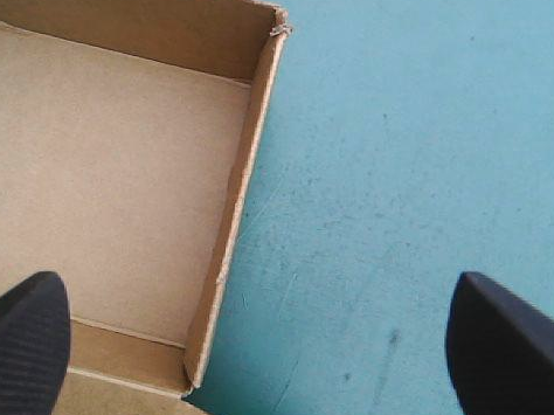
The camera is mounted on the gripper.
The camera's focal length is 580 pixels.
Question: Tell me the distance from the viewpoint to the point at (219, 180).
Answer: 383 mm

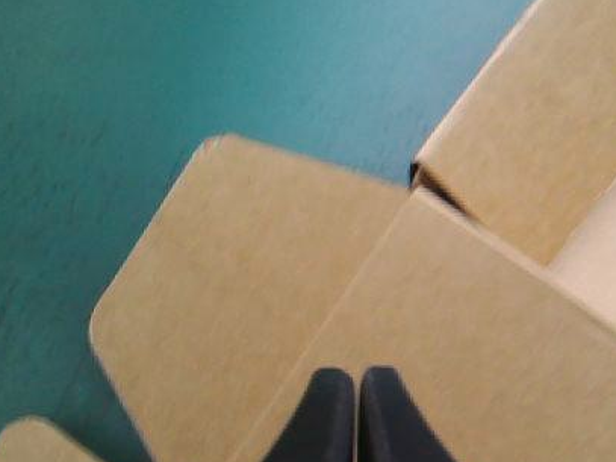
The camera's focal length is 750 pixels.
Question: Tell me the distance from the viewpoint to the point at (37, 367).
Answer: 383 mm

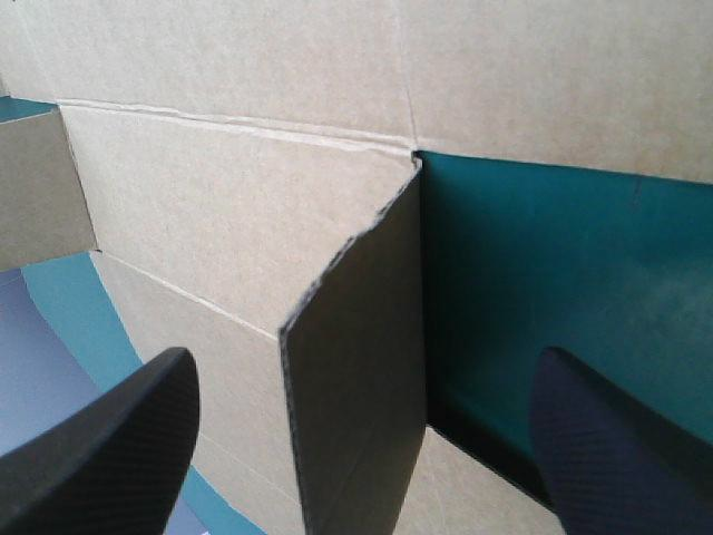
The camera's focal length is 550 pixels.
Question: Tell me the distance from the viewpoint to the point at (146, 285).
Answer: 399 mm

